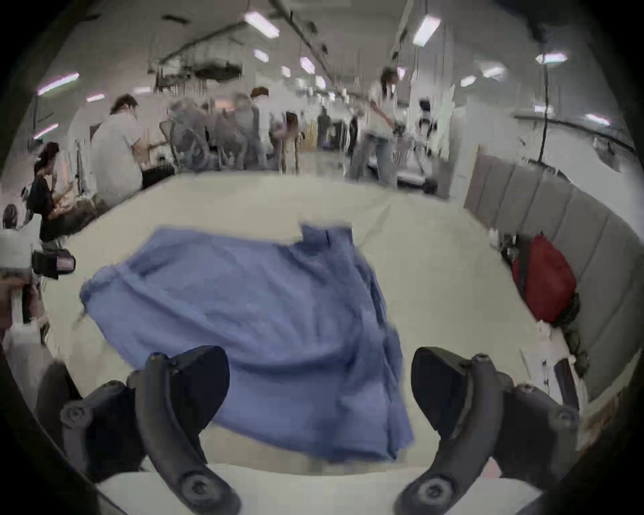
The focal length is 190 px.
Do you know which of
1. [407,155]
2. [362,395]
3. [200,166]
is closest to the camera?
[362,395]

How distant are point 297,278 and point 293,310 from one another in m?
0.066

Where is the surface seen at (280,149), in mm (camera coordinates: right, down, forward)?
(-381, -999, 1544)

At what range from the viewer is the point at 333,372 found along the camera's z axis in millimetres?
202

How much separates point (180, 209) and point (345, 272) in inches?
25.80

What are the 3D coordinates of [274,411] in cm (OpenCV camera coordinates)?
(-5.2, 16.8, 16.0)

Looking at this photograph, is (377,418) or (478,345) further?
(478,345)

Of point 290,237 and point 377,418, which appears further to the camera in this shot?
point 290,237

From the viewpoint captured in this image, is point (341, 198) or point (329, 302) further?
point (341, 198)

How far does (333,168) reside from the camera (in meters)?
3.833

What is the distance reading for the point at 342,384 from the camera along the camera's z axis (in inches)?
7.44

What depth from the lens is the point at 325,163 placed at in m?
4.333

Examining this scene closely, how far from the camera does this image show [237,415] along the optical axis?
5.85 inches

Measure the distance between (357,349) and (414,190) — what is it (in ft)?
9.378

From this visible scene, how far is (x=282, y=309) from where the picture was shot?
27.3 cm

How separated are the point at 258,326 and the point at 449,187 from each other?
327.4 cm

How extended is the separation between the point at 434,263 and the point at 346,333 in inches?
12.21

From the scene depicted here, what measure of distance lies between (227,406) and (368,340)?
187mm

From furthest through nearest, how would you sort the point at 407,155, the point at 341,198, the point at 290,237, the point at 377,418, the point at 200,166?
the point at 407,155 > the point at 200,166 > the point at 341,198 > the point at 290,237 > the point at 377,418

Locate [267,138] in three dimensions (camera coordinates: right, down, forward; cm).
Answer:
(-44.9, -97.8, 132.4)

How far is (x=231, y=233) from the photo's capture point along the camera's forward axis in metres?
0.447

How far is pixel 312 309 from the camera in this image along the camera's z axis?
274 millimetres

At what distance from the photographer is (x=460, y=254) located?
46.0cm
